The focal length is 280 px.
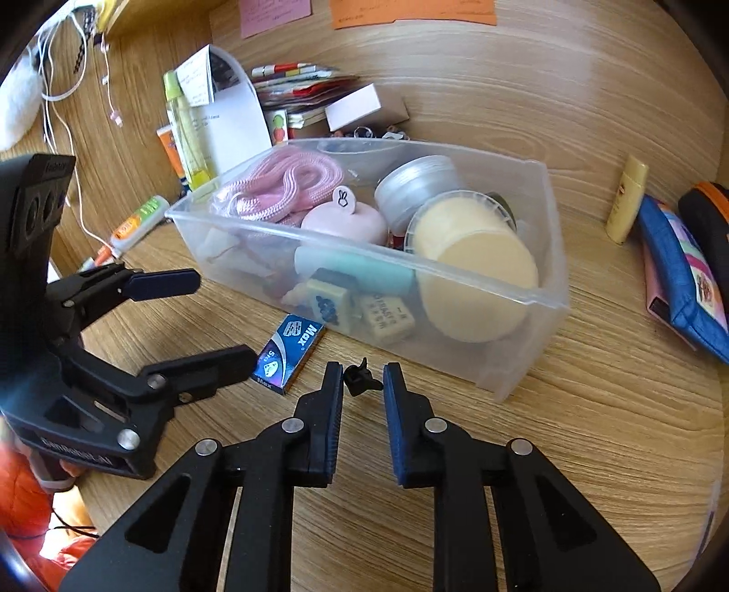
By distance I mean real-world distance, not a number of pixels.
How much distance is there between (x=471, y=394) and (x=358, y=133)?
28.4 centimetres

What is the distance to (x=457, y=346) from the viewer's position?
0.122 metres

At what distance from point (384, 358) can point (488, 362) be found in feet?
0.201

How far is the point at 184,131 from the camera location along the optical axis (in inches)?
11.00

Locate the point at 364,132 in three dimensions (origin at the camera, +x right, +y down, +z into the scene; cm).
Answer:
(0.6, -19.3, 27.9)

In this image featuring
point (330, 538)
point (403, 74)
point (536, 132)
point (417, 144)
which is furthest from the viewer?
point (403, 74)

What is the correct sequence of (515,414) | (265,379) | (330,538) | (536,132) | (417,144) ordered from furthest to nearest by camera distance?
1. (536,132)
2. (417,144)
3. (265,379)
4. (515,414)
5. (330,538)

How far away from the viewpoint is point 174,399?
8.3 cm

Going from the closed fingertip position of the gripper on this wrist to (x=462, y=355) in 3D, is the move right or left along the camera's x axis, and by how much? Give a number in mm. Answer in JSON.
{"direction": "right", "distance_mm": 47}

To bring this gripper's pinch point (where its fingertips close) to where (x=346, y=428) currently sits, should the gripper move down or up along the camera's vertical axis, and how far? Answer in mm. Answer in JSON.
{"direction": "down", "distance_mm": 27}

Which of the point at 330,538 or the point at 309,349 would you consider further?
the point at 309,349

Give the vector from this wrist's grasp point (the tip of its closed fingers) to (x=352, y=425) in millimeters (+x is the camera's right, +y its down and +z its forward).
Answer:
(-5, 25, 3)

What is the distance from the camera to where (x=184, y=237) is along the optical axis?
0.622 ft

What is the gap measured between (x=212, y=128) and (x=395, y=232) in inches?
12.78

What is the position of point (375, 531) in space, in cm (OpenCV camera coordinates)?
(0.7, 10.1, 9.4)

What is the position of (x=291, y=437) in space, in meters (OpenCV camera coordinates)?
(-0.019, 0.038, 0.072)

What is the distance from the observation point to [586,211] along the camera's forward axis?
248mm

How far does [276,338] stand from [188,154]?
0.329m

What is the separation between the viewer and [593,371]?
0.129 m

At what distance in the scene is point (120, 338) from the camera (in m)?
0.187

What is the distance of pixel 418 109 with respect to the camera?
28.2 centimetres

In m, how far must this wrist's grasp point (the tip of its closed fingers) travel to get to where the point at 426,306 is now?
0.046

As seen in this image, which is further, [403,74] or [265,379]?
[403,74]

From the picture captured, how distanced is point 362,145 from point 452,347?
0.648ft

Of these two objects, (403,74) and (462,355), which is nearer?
(462,355)

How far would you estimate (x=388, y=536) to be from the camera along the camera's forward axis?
0.300 ft

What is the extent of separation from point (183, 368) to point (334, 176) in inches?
7.65
